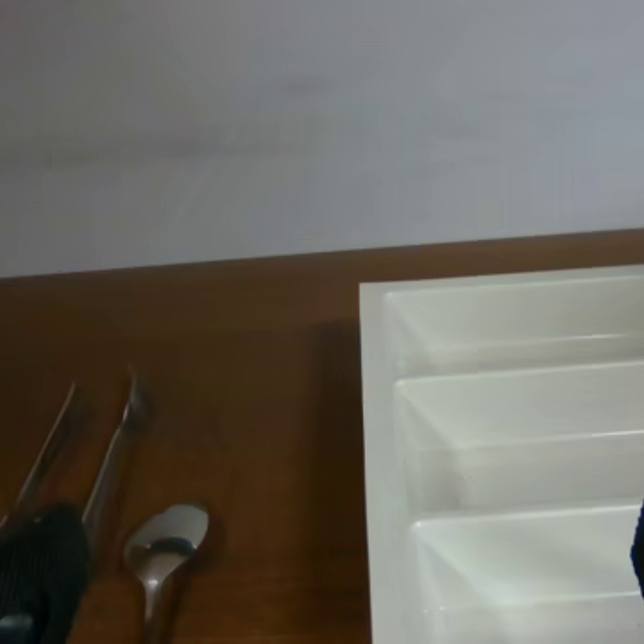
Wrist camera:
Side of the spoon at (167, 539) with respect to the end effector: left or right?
left
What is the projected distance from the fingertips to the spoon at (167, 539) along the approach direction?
15.3 cm
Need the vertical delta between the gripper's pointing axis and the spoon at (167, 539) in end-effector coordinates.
down 16.4 cm
